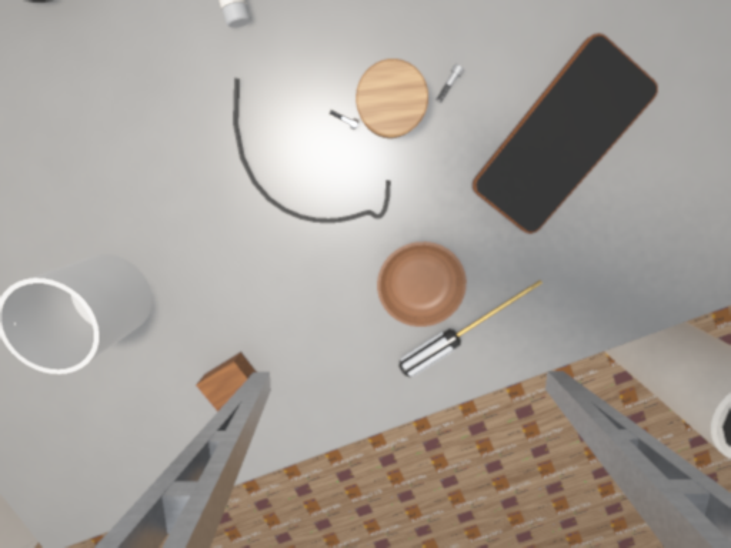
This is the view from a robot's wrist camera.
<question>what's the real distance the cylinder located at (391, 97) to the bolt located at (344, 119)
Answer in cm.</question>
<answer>5.2 cm.</answer>
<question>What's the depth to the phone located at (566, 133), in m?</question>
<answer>0.334 m.</answer>
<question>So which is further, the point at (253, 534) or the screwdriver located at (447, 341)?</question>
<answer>The point at (253, 534).</answer>
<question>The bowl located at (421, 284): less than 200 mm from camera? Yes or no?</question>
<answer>No.</answer>
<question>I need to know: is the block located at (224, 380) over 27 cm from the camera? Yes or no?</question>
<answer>Yes.</answer>
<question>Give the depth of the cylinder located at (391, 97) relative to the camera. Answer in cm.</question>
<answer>29.9 cm.</answer>
